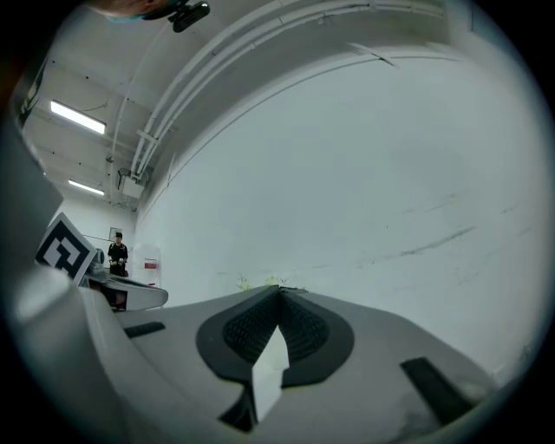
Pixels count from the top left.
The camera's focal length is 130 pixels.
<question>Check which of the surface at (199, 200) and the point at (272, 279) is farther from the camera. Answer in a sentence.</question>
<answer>The farther one is the surface at (199, 200).</answer>
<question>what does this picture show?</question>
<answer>a fisheye view past a grey gripper with black textured fingers, facing a big scuffed white wall, with a black and white square marker and a person off to the left.</answer>
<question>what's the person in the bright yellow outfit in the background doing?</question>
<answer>the person in the background is wearing dark clothes, not bright yellow, and seems to be just standing there.</answer>
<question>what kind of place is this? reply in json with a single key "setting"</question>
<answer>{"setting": "indoor room with white walls and exposed ceiling pipes"}</answer>
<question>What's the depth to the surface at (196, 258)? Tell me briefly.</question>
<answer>Looks like 72.1 centimeters.</answer>
